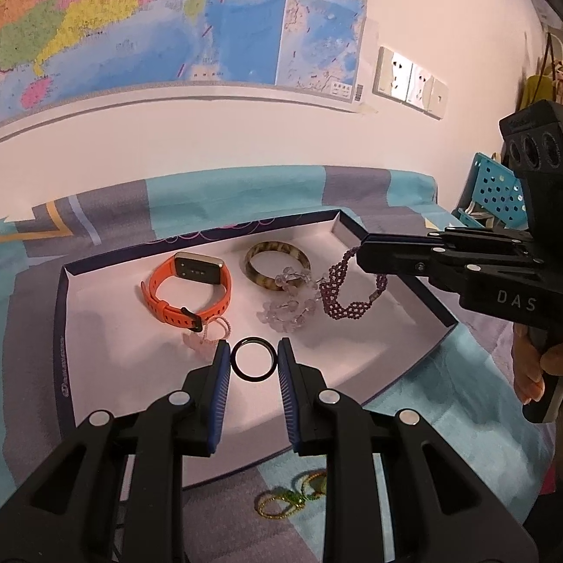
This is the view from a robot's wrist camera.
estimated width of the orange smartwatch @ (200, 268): 6.8 cm
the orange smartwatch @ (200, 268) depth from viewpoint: 21.7 cm
